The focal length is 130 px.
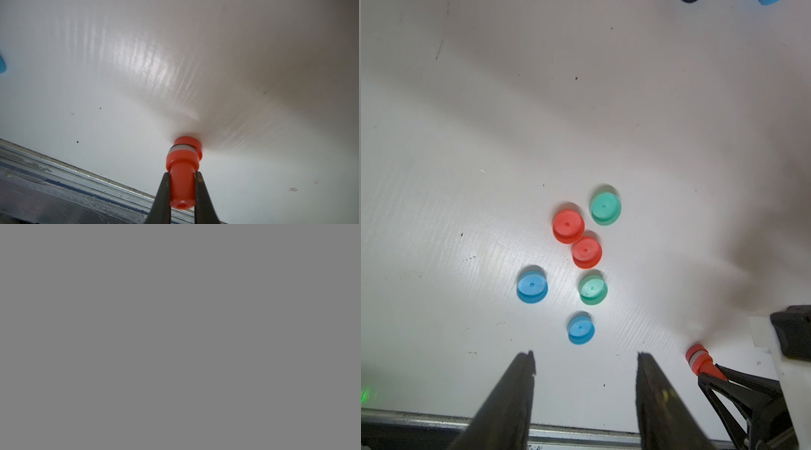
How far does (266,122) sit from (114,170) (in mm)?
163

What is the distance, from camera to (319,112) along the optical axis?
3.22 inches

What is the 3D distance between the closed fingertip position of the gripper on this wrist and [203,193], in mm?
25

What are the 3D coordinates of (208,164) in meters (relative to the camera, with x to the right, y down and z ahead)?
(0.026, 0.051, 0.124)

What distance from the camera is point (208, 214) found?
0.061m

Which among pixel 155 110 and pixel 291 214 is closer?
pixel 155 110

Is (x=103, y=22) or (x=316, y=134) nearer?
(x=103, y=22)

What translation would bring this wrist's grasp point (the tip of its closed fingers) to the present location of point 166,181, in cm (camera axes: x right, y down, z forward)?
(-1.2, -0.7, -1.2)

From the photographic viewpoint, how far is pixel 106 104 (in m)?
0.094

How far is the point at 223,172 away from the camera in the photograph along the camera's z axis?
12.9cm

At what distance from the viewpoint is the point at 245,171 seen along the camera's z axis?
12.6cm

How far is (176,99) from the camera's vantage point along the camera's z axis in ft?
0.282

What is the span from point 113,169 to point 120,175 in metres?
0.012

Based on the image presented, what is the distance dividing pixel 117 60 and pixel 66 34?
0.028m

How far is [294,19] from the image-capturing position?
5.7 centimetres

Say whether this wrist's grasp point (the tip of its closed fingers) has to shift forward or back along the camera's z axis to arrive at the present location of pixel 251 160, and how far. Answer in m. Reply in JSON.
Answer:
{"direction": "forward", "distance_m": 0.020}

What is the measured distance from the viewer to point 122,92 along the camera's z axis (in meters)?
0.087

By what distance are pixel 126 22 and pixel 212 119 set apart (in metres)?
0.076

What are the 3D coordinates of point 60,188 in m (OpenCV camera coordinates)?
(-0.187, 0.112, 0.192)

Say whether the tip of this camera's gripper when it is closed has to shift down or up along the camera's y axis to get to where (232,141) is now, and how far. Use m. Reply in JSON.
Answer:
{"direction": "up", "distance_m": 0.027}

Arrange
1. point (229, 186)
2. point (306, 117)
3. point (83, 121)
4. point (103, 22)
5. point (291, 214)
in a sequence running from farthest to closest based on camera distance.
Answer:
point (291, 214)
point (229, 186)
point (83, 121)
point (306, 117)
point (103, 22)

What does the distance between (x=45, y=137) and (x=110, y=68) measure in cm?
11.6

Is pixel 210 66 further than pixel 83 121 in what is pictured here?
No

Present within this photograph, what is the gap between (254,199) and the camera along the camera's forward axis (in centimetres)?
15.6

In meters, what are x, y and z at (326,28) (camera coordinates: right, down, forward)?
(0.066, -0.035, 0.058)

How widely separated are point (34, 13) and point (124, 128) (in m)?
0.080

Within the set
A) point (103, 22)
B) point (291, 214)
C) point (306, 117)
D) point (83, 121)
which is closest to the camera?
point (103, 22)
